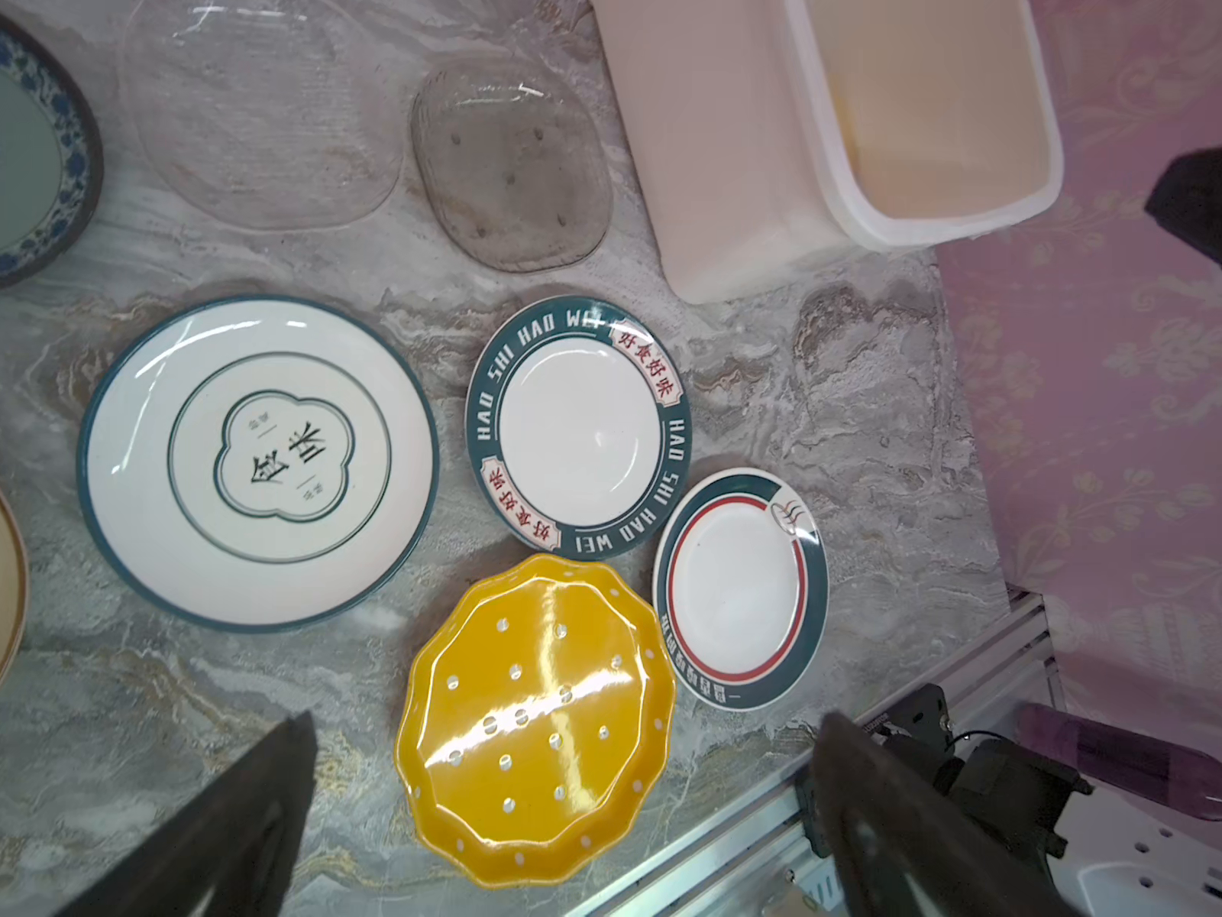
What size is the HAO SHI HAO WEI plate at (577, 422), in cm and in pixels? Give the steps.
Physical size ≈ 18.0 cm
Opposite edges: (578, 296), (578, 558)
Apparent size = 558 - 296 = 262 px
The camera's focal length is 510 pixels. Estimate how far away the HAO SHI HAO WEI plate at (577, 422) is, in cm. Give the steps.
Distance = focal length × physical size / apparent size = 510 × 18.0 / 262 = 35.0 cm
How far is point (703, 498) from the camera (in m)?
0.418
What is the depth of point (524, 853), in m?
0.341
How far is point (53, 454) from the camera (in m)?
0.270
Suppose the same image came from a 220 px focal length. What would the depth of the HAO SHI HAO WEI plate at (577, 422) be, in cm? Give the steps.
Distance = focal length × physical size / apparent size = 220 × 18.0 / 262 = 15.1 cm
